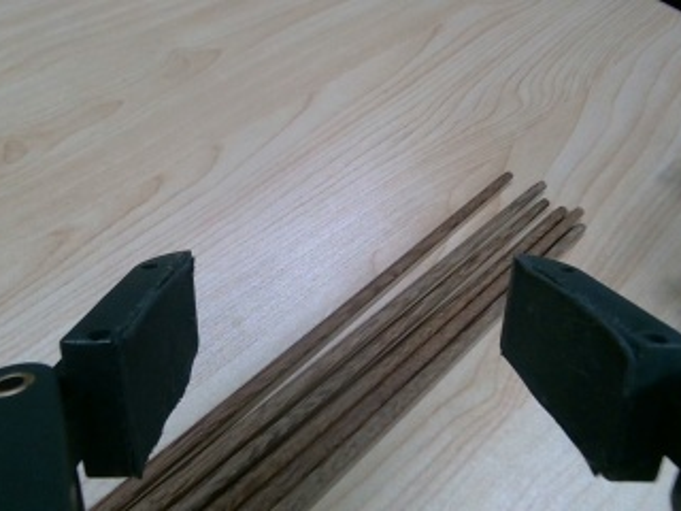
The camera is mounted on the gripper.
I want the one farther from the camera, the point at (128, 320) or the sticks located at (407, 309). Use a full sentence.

From the camera's viewpoint, the farther of the point at (128, 320) and the sticks located at (407, 309) is the sticks located at (407, 309).

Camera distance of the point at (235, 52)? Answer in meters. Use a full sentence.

The z-distance from the camera to the point at (235, 52) is 0.269 meters.

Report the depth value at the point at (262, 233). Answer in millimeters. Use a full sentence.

From where the picture was taken, the point at (262, 233) is about 207 millimeters away.

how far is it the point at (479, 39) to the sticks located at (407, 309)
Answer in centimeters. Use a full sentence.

The sticks located at (407, 309) lies at a distance from the point at (479, 39) of about 20.7 centimeters.

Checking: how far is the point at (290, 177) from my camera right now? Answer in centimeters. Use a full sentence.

In this image, the depth of the point at (290, 177) is roughly 22.6 centimeters.

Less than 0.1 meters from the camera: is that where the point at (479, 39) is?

no

